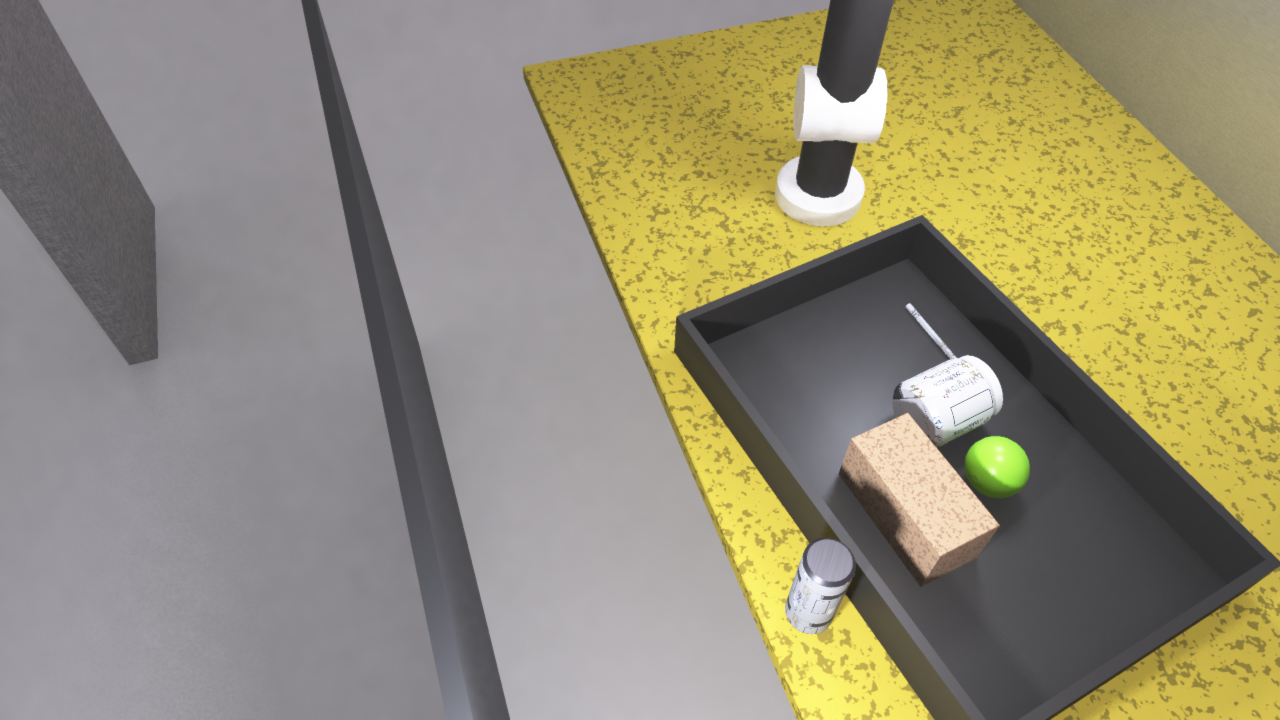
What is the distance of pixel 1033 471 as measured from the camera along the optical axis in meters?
1.113

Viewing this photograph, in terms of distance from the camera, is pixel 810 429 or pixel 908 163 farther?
pixel 908 163

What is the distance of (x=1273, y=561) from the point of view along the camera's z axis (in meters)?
0.966

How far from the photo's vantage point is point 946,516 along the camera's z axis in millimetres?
983

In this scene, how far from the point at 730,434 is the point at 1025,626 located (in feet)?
1.300

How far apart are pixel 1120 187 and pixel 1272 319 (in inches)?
11.73

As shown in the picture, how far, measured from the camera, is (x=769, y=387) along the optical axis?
1186mm

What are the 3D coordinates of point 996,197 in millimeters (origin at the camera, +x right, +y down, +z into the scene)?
(556, -253, 1415)

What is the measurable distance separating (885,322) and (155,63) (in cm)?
248.2

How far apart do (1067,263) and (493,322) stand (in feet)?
4.156

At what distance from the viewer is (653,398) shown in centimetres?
201.3

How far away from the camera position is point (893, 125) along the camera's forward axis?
4.982ft

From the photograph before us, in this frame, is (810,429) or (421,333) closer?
(810,429)

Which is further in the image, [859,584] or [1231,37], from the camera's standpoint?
[1231,37]

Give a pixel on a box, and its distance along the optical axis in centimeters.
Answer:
[916, 499], 99.6 centimeters

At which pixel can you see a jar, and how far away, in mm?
(950, 398), 1073 mm

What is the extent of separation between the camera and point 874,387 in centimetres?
118.8

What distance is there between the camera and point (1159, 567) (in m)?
1.038

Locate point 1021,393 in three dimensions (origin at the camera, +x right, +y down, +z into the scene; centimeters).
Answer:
(49.8, 4.4, 118.4)
